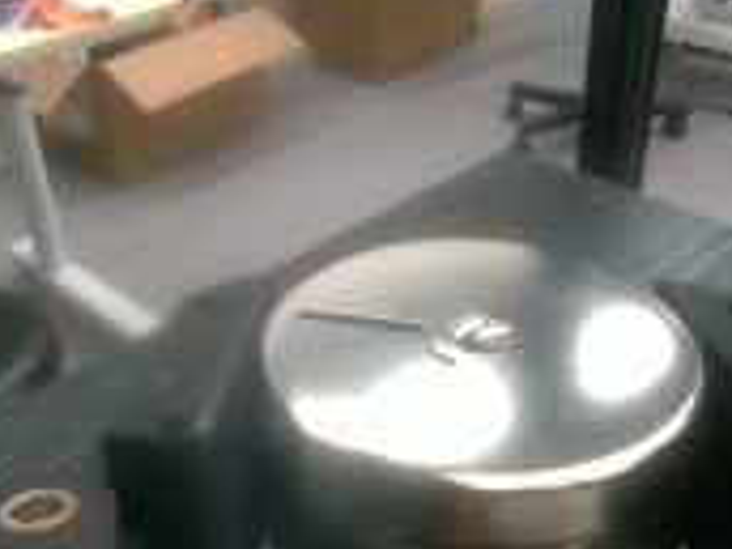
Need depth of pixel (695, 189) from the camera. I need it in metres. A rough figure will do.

Around 2.1 metres

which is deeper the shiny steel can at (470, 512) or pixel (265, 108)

Pixel (265, 108)

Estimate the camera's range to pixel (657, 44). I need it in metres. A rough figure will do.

Around 1.4 metres

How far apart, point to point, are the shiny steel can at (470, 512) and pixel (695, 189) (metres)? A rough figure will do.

Around 2.2 metres

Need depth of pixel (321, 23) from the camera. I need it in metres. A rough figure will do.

Around 2.7 metres

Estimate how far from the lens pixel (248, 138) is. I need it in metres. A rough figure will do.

Around 2.4 metres

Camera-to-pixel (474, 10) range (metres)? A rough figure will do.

Around 2.9 metres

